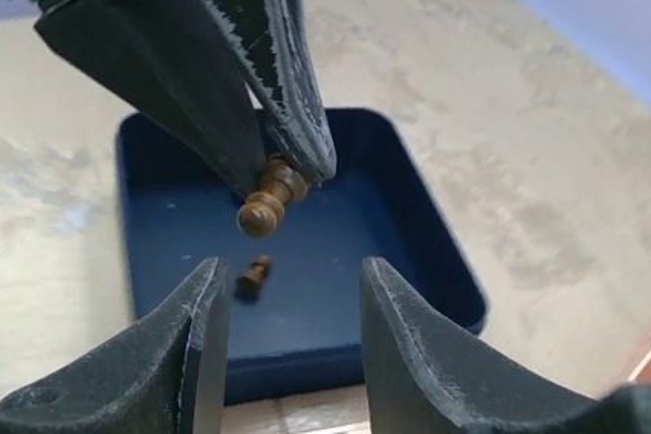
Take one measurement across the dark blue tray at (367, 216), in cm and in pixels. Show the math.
Real size ≈ 19.1 cm
Opposite edges: (129, 266), (444, 224)
Size in the image = sqrt((444 - 129)^2 + (266 - 224)^2) = 318 px
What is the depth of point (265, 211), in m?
0.179
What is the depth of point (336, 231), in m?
0.448
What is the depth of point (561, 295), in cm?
45.2
